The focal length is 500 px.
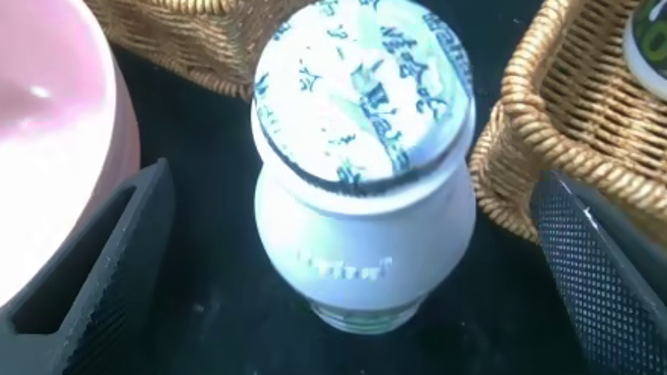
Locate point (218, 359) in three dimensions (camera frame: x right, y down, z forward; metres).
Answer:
(-0.046, 0.069, 0.194)

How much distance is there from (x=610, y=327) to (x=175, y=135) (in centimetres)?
19.3

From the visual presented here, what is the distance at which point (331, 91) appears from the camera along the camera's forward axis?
0.075 meters

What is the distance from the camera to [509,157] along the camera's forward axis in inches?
6.70

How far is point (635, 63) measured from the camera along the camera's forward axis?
8.26 inches

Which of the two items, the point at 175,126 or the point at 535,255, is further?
the point at 175,126

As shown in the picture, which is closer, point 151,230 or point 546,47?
point 151,230

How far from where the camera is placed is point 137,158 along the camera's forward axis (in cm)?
18.2

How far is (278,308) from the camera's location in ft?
0.653

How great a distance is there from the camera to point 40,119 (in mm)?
223

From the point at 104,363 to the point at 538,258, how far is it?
0.550 ft

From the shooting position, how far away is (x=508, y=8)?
24.1 centimetres

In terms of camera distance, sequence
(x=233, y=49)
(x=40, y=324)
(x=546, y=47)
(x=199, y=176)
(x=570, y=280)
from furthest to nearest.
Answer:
(x=199, y=176) → (x=233, y=49) → (x=546, y=47) → (x=570, y=280) → (x=40, y=324)

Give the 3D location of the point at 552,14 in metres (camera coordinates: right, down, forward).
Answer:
(0.068, -0.054, 0.157)

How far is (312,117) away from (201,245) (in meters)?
0.150

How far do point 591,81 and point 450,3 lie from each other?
2.93 inches

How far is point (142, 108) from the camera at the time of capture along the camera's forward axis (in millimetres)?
237
